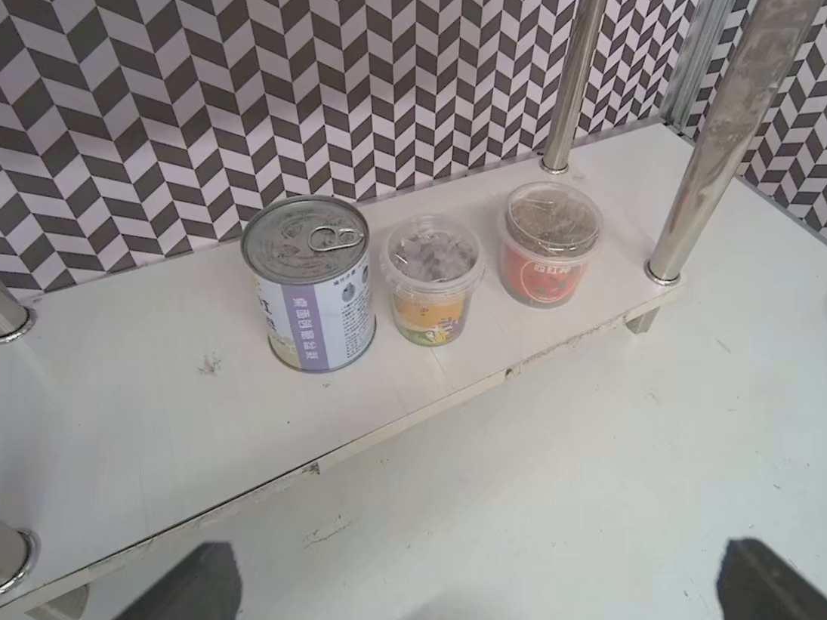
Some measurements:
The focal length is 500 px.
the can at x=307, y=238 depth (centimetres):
30.6
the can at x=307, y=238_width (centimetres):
6.4
